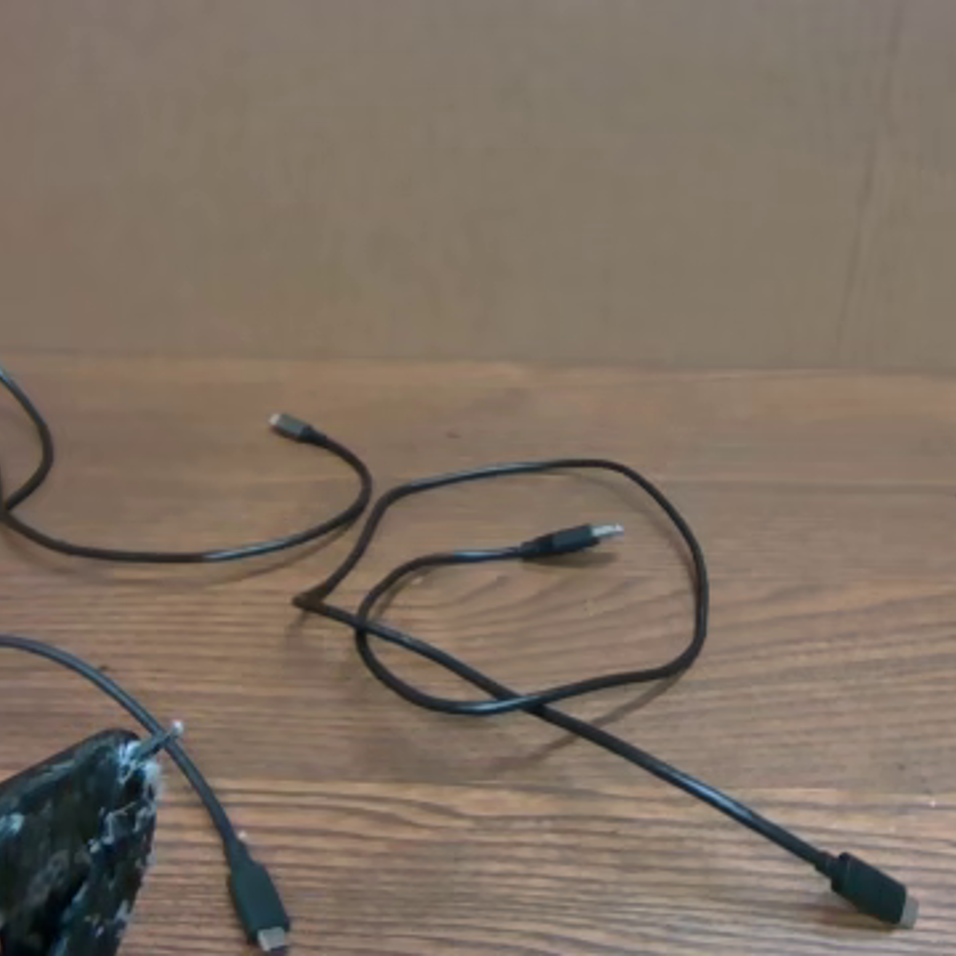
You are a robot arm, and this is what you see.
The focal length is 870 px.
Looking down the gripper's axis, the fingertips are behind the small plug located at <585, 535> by 29 cm.
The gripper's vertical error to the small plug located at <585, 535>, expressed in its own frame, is 14 cm down.
